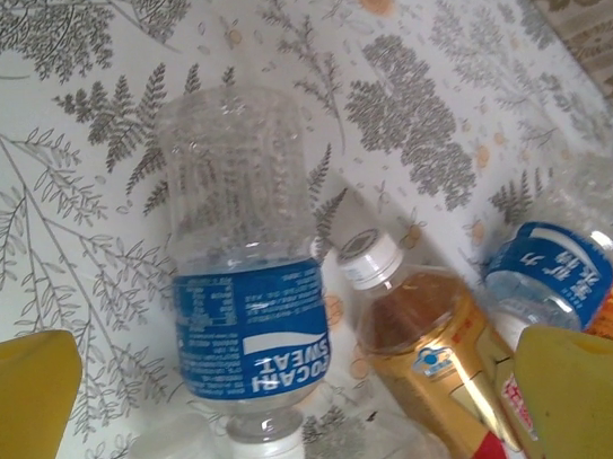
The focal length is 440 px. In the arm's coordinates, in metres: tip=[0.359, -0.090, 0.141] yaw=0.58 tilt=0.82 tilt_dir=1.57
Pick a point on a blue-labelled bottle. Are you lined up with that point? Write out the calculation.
Blue-labelled bottle: pixel (245, 307)
Spot straight below the gripper: (183, 321)
Offset right in the picture ≈ 0.017 m
Offset up in the picture ≈ 0.006 m
Picture right, in the arm's axes = (cos(yaw), sin(yaw)) = (cos(0.58), sin(0.58)) = (0.836, 0.548)
Picture up, in the arm's axes = (-sin(yaw), cos(yaw)) = (-0.548, 0.836)
Move = offset right * picture right + offset up * picture up = 0.017 * (0.836, 0.548) + 0.006 * (-0.548, 0.836) = (0.011, 0.014) m
Target = tip + move = (0.359, -0.090) + (0.011, 0.014) = (0.370, -0.076) m
Distance to move = sqrt(0.011^2 + 0.014^2) = 0.018 m
Lined up (within 0.02 m)? 0.018 < 0.02, so yes
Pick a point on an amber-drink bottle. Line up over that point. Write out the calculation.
Amber-drink bottle: pixel (426, 341)
Spot straight below the gripper: (183, 321)
Offset right in the picture ≈ 0.108 m
Offset up in the picture ≈ -0.014 m
Picture right, in the arm's axes = (cos(yaw), sin(yaw)) = (cos(0.58), sin(0.58)) = (0.836, 0.548)
Picture up, in the arm's axes = (-sin(yaw), cos(yaw)) = (-0.548, 0.836)
Move = offset right * picture right + offset up * picture up = 0.108 * (0.836, 0.548) + (-0.014) * (-0.548, 0.836) = (0.098, 0.047) m
Target = tip + move = (0.359, -0.090) + (0.098, 0.047) = (0.457, -0.043) m
Distance to move = sqrt(0.098^2 + 0.047^2) = 0.109 m
Lined up already (within 0.02 m)? 0.109 >= 0.02, so no
